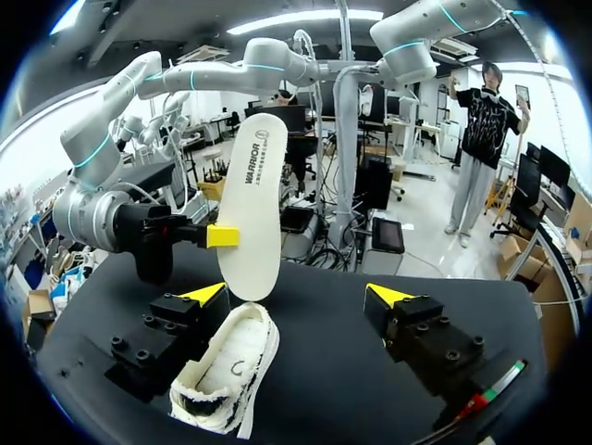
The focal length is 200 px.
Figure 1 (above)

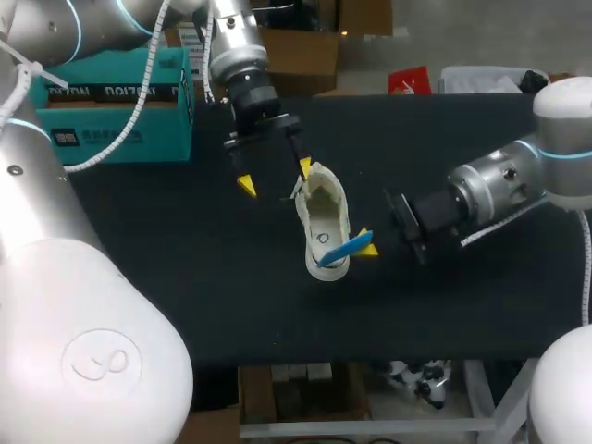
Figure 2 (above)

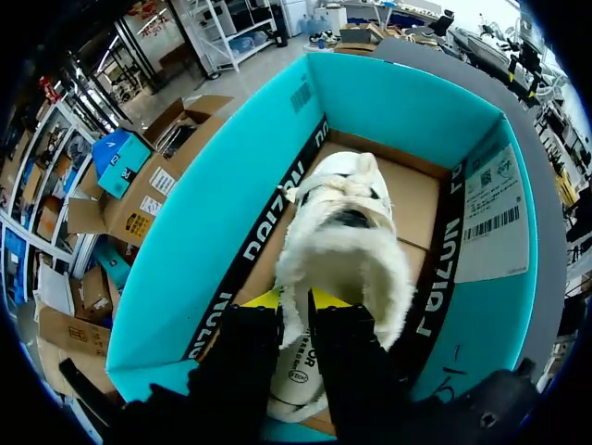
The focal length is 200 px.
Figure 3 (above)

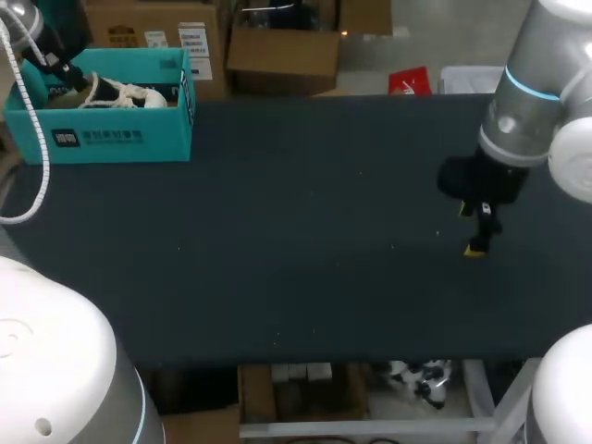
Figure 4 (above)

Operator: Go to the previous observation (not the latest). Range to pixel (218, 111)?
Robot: 118.6 centimetres
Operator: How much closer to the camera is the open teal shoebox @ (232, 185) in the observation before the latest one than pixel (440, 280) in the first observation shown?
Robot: 16.3 centimetres
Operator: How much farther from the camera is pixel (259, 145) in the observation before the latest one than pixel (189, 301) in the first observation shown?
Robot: 7.5 centimetres
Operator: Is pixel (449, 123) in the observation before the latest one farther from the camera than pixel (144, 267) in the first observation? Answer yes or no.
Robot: No
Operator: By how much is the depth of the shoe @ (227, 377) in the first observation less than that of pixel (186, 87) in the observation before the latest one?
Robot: 197.0 centimetres
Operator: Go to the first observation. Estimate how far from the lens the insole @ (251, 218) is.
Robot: 23.5 centimetres
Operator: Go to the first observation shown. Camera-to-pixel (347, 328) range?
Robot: 25.5 centimetres
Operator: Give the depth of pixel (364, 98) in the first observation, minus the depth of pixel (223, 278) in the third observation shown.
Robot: 64.1 centimetres
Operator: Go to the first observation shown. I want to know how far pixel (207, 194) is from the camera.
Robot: 214.9 centimetres
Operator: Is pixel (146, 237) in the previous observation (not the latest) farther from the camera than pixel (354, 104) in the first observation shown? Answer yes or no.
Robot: No
